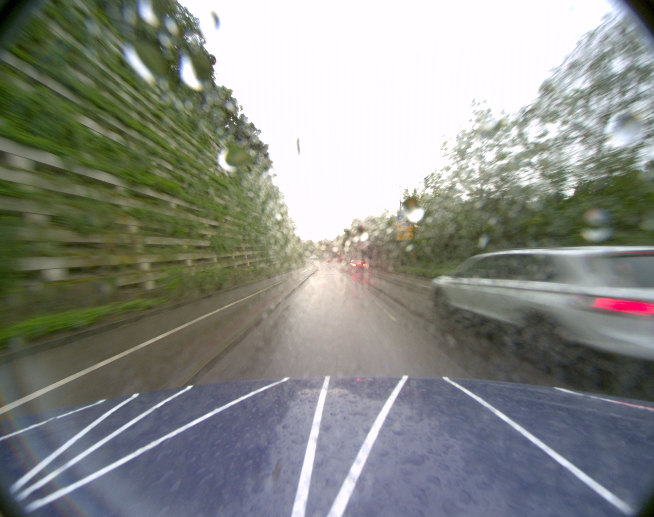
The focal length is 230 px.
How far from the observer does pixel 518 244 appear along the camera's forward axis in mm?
10007

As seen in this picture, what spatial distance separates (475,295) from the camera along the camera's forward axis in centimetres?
419

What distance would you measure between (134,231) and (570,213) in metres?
13.7

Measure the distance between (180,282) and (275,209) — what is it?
30.7m

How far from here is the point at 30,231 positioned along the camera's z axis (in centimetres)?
473

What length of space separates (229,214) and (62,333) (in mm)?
11559

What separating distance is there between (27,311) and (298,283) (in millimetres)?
10622

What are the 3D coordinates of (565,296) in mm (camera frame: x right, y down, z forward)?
(2762, 413, 2679)

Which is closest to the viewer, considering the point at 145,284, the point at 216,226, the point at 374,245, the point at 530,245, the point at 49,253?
the point at 49,253

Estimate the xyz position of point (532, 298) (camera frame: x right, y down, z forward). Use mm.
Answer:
(2739, 502, 3076)

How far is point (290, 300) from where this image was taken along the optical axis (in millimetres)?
9351

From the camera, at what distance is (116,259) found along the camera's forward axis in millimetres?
6314

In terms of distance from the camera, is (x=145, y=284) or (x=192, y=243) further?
(x=192, y=243)

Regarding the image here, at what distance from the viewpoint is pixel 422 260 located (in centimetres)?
1872

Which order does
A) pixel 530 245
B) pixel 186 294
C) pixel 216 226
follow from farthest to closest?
pixel 216 226 → pixel 530 245 → pixel 186 294

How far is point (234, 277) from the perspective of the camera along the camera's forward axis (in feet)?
40.0

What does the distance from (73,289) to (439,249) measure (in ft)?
56.8

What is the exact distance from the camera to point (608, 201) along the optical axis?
7.20 m

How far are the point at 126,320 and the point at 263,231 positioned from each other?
18.2 metres

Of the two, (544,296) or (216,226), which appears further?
(216,226)

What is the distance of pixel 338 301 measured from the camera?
8.78 m

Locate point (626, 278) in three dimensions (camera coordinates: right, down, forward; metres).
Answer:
(2.97, 0.17, 2.28)

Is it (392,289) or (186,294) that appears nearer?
(186,294)
